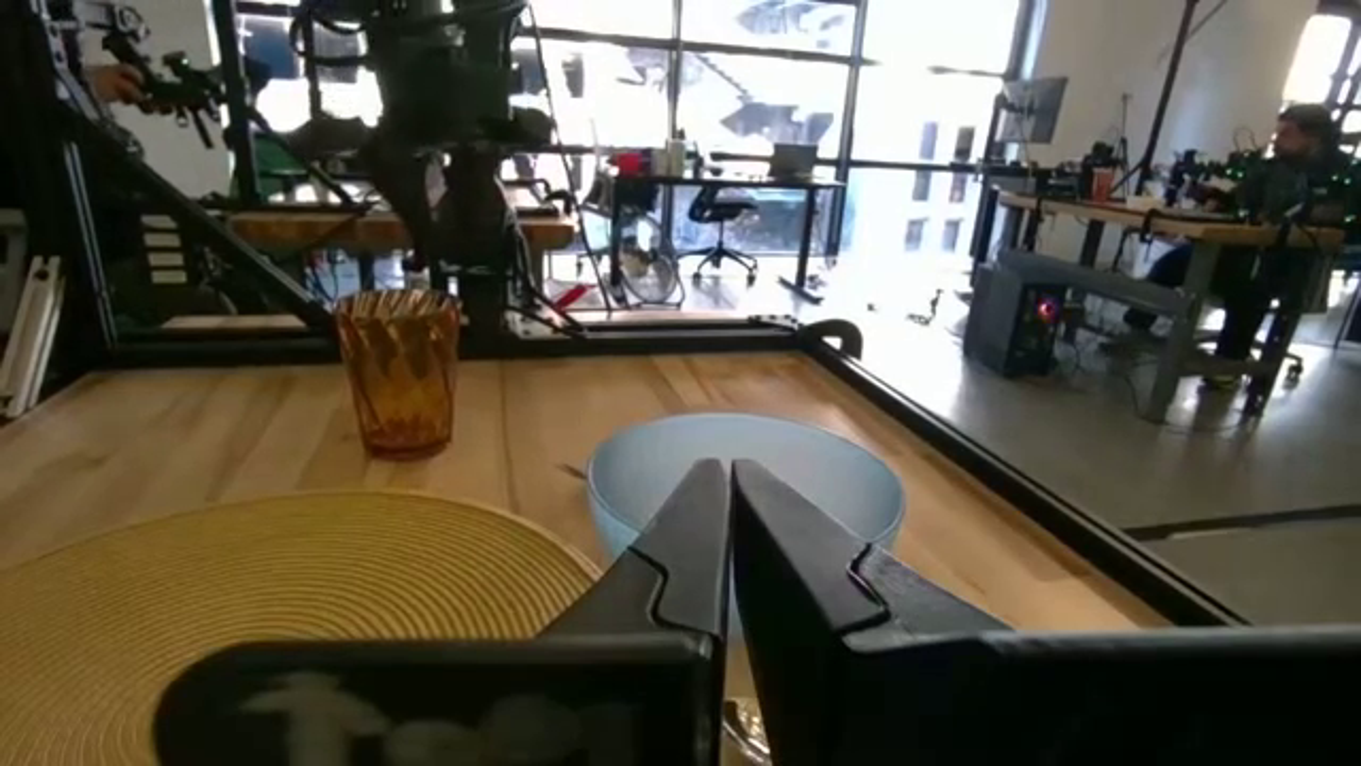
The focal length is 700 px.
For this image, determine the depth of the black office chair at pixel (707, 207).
423.4 cm
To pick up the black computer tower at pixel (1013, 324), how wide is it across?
39.7 cm
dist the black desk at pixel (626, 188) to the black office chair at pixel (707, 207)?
62.4 cm
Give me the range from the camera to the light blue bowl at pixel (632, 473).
42.2 cm
